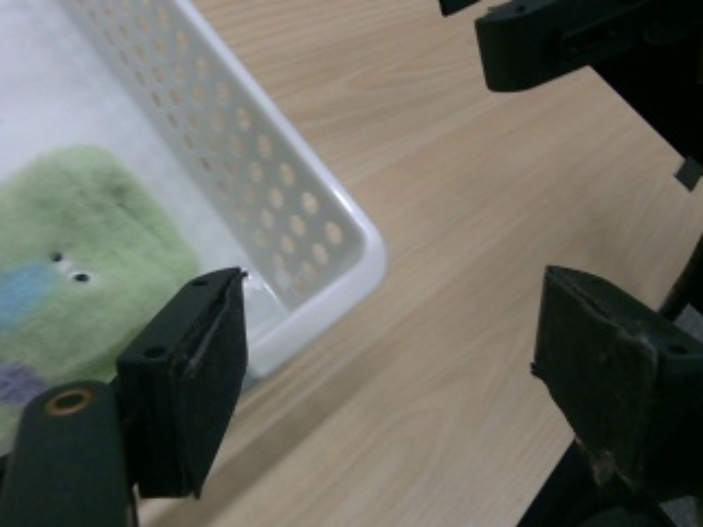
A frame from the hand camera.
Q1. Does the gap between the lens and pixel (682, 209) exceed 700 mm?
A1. no

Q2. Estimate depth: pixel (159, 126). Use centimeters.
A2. About 24.9 cm from the camera.

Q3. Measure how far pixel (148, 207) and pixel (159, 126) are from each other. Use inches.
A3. About 3.1 in, straight-line.

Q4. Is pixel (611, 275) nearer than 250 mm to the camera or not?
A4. no

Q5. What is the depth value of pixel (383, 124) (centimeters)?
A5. I'd estimate 32.3 cm.

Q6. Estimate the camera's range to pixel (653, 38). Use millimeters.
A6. Depth: 128 mm.

